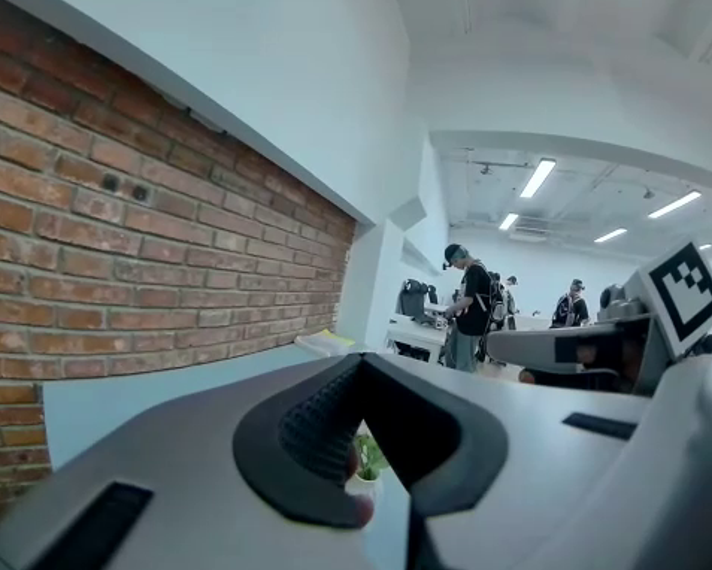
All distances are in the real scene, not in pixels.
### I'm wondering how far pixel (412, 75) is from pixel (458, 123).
Roughly 24.5 in in a straight line.

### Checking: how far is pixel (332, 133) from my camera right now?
I'd estimate 27.7 in.

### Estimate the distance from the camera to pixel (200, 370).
22.7 in, roughly.

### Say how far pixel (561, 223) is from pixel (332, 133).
Best guess: 237.5 in.

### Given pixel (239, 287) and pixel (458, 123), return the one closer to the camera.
Looks like pixel (239, 287).

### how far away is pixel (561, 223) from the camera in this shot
It's roughly 160.1 in from the lens.

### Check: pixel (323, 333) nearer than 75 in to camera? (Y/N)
Y

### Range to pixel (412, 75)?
It's 48.4 in away.

